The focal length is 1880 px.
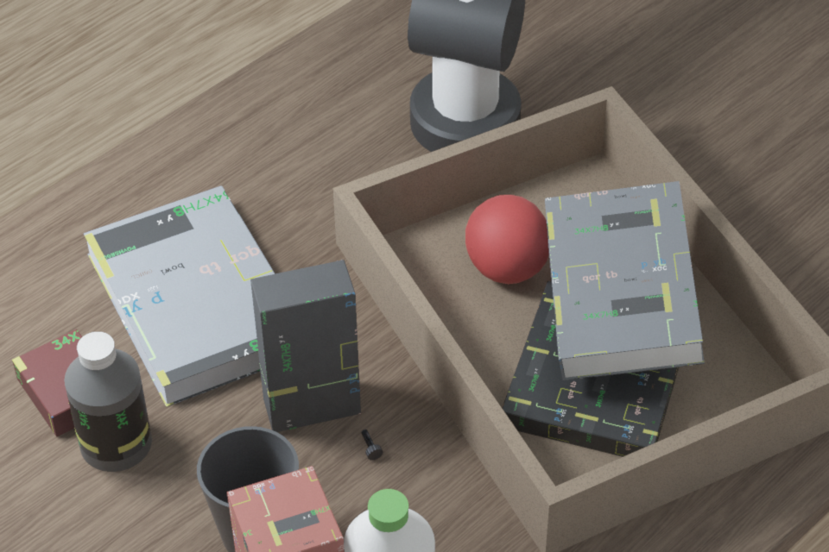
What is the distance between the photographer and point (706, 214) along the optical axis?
170.7 cm

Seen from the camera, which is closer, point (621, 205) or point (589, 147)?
point (621, 205)

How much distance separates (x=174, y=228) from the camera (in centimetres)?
176.3

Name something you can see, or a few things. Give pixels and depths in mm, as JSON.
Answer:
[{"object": "bottle", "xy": [108, 404], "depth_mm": 1544}, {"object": "book", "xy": [623, 281], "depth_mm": 1628}]

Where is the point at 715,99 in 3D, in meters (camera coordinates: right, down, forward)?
(0.308, -0.181, 1.919)

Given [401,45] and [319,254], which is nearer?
[319,254]

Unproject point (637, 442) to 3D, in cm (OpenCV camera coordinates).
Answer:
(19.0, 14.2, 159.7)

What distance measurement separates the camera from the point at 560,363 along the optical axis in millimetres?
1597

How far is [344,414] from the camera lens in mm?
1645

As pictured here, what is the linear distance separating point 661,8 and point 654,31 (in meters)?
0.039

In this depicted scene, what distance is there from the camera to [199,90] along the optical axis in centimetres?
302.2

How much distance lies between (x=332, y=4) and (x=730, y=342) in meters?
1.608

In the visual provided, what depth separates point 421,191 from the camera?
1.774 meters

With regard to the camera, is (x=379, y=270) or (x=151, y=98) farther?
(x=151, y=98)

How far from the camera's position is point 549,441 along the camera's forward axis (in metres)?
1.627

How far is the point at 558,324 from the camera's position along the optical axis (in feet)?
5.290

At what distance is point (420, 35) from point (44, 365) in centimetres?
46.6

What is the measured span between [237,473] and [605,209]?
0.409 m
